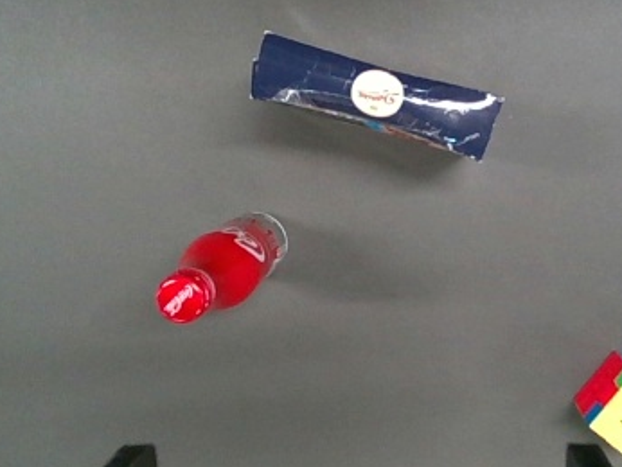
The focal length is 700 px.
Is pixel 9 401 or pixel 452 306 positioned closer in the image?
pixel 452 306

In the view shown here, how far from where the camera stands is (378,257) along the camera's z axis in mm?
568

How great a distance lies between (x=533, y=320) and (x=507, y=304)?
0.025m

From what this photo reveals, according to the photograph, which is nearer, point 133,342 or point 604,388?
point 604,388

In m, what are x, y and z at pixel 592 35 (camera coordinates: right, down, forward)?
(0.221, -0.157, 0.519)

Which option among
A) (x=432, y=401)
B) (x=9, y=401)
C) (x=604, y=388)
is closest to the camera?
(x=604, y=388)

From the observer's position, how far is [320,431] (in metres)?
0.596

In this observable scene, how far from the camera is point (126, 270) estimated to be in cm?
59.5

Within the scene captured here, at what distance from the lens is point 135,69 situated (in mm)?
568

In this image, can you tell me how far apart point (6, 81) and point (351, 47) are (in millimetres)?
277

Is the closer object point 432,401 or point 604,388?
point 604,388

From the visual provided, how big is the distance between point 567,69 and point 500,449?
32.3 cm

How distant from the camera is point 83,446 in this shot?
0.624 m

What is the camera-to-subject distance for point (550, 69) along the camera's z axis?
52.7 cm

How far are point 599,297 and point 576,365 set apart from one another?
0.061 metres

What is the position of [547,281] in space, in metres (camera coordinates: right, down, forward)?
(0.195, 0.039, 0.553)

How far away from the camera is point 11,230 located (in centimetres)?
60.2

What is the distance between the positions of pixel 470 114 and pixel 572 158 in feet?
0.530

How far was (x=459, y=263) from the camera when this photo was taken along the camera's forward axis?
0.560 metres

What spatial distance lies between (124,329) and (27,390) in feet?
0.333

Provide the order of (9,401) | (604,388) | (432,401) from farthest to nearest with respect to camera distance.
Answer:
(9,401) → (432,401) → (604,388)

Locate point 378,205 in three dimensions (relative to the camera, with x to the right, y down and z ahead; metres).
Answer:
(0.056, -0.023, 0.561)

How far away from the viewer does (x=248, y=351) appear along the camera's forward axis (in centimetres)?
59.3
